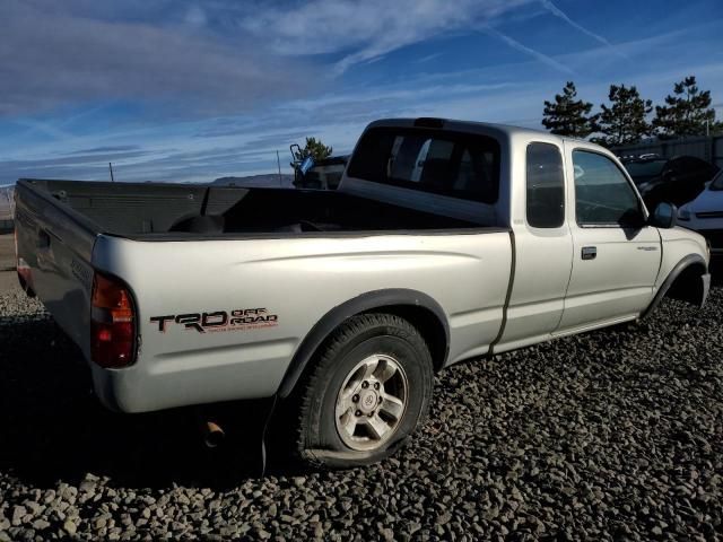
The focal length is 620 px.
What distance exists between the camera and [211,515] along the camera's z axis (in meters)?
2.79

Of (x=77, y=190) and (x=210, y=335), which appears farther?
(x=77, y=190)

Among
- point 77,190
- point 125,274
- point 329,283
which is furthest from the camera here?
point 77,190

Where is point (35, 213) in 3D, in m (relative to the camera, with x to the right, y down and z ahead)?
(-1.77, -0.31, 3.37)

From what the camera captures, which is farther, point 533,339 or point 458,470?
point 533,339

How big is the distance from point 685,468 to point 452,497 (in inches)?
50.9

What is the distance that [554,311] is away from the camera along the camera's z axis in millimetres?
4117

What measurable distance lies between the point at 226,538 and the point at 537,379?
8.74 ft

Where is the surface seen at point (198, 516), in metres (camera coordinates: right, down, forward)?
(-0.73, 1.10, 2.77)

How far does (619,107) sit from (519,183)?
61.0m

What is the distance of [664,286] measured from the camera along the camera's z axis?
5.12 meters

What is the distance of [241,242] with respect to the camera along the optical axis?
103 inches

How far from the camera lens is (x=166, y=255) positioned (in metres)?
2.44

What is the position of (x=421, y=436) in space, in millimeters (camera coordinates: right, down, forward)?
(351, 961, 3600)

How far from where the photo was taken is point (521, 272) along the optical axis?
12.3 ft

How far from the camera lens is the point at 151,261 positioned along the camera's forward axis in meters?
2.41

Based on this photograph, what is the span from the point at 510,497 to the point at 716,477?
3.64 ft

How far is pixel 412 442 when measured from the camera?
3531 mm

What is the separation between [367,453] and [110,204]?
2515 millimetres

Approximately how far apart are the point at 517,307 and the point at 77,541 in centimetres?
265

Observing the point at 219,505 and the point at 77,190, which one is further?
the point at 77,190

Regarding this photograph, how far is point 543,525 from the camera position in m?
2.75

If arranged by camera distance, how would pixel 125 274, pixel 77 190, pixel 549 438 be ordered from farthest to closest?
pixel 77 190 > pixel 549 438 > pixel 125 274
